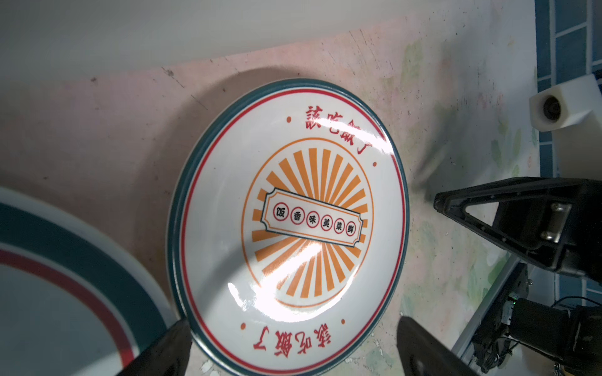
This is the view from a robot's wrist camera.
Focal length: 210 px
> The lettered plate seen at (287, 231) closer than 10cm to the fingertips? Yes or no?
yes
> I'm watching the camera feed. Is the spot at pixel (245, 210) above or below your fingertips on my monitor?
above
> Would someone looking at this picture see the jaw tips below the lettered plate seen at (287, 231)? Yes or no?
yes
